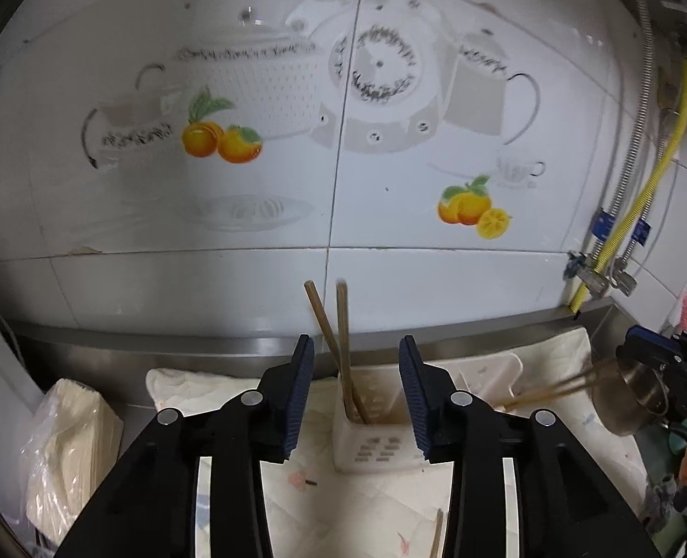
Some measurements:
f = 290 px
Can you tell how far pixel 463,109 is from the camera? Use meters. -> 0.201 meters
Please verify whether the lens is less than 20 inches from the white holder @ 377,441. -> yep
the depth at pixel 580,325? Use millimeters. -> 424 millimeters
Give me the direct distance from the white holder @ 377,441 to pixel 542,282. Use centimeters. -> 32.8 centimeters
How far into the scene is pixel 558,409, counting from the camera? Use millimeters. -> 345 millimeters
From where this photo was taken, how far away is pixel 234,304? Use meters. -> 0.275 meters
